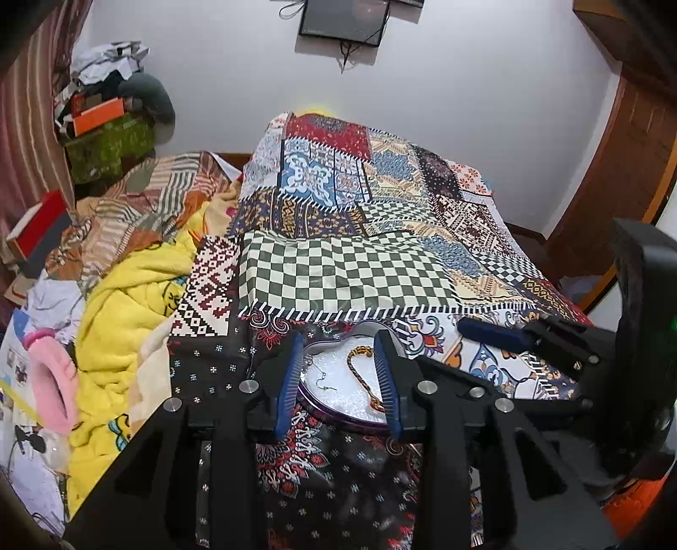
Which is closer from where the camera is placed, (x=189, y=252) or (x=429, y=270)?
(x=429, y=270)

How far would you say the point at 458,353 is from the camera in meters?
0.25

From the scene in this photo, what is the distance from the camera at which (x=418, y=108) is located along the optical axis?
1202 mm

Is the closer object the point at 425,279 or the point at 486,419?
the point at 486,419

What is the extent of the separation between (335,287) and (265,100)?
1332mm

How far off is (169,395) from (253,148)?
1.47 m

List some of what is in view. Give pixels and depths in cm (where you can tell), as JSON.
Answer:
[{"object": "braided gold-and-red bracelet", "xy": [354, 370]}, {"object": "thin earring hook", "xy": [323, 375], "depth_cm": 20.2}, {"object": "patchwork quilt", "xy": [339, 275], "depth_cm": 28.9}, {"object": "wooden door", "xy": [626, 147]}, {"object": "yellow blanket", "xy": [127, 296], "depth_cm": 26.5}, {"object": "mound", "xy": [330, 169], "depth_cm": 57.3}]

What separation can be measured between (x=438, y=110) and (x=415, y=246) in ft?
4.27

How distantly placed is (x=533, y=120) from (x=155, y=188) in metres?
2.12

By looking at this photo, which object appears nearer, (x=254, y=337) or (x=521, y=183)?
(x=254, y=337)

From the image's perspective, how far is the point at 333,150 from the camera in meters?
0.60

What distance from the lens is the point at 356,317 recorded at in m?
0.27

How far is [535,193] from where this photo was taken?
158.6cm

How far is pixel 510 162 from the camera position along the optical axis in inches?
55.63

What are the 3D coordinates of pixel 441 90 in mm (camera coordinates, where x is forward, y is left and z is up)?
(1108, -570, 1018)

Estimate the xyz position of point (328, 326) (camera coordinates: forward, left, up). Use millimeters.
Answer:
(259, 11, -54)

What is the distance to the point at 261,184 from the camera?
19.29 inches

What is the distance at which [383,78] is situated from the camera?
1077mm
